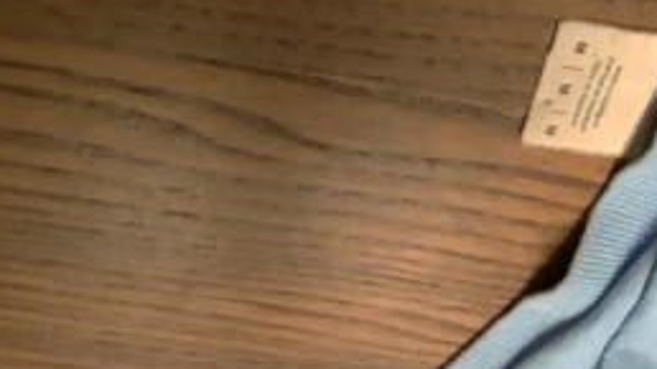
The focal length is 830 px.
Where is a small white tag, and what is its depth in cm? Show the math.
Location: (609, 64)
Edges: (581, 150), (620, 29)
Apparent size = √((620 − 581)² + (150 − 29)²) = 127 px
Real size ≈ 2.5 cm
Distance = focal length × real size ÷ apparent size = 830 × 2.5 ÷ 127 = 16.3 cm
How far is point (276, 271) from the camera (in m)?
0.18
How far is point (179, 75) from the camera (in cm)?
15.0
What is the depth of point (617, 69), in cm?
15.6
